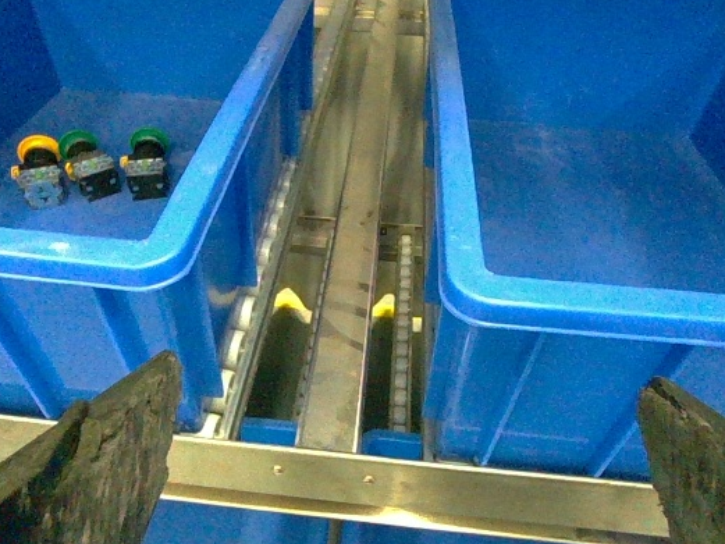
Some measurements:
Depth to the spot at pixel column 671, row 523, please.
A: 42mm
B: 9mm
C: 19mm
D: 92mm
D
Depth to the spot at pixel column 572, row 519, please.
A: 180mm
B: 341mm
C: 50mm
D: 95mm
B
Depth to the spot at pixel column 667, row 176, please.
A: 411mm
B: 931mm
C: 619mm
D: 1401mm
C
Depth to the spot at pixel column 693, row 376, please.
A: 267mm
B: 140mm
A
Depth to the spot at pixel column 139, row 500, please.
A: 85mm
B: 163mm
A
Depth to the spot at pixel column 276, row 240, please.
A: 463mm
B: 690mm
A
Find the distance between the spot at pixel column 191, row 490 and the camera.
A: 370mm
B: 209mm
A
